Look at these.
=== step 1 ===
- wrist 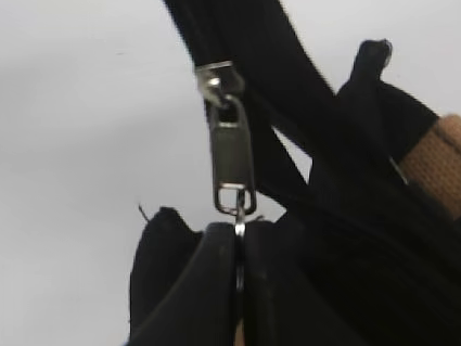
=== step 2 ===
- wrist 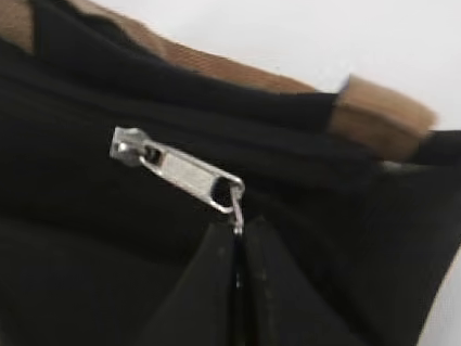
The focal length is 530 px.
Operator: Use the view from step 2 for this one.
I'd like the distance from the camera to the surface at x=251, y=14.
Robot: 34.8 cm
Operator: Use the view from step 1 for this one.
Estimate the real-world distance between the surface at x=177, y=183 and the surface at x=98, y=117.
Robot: 7.3 cm
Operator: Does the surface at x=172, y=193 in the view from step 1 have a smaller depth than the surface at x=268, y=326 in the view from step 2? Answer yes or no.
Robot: no
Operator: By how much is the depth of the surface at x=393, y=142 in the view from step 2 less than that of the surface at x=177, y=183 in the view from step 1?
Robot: 21.0 cm
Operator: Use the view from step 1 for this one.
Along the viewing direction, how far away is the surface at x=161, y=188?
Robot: 33.4 cm
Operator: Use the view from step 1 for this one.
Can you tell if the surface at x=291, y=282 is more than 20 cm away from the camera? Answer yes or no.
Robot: no
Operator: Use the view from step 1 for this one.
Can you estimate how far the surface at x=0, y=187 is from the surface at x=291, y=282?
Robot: 28.9 cm
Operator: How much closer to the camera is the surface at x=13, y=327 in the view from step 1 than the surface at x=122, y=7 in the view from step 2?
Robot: 6.1 cm
